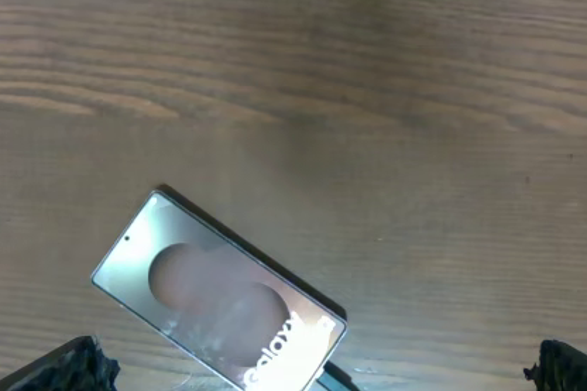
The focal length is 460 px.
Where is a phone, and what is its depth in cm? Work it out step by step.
Pixel: (226, 304)
Opposite edges: (124, 231), (320, 371)
Size in pixels = sqrt((320 - 124)^2 + (371 - 231)^2) = 241 px
Actual size ≈ 16.3 cm
Distance = focal length * actual size / size in pixels = 460 * 16.3 / 241 = 31.1 cm
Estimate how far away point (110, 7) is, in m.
0.338
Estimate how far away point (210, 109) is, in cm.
33.3
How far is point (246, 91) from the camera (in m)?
0.335
